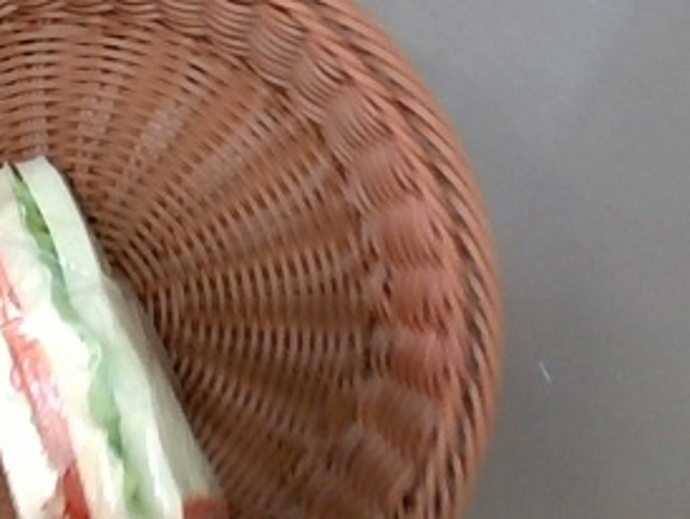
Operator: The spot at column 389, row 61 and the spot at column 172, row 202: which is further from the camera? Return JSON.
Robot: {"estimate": "spot at column 172, row 202"}
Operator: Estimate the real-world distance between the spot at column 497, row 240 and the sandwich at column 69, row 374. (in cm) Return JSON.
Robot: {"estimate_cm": 17}
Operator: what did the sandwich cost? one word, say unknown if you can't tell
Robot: Unknown
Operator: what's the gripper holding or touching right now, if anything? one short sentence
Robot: No gripper is clearly visible in the photo, so I can't see it holding or touching anything.
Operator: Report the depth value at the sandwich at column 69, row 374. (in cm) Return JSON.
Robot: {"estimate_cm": 29}
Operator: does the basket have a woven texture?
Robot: Yes, the basket is visibly woven.
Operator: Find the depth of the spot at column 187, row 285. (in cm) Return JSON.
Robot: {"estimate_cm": 36}
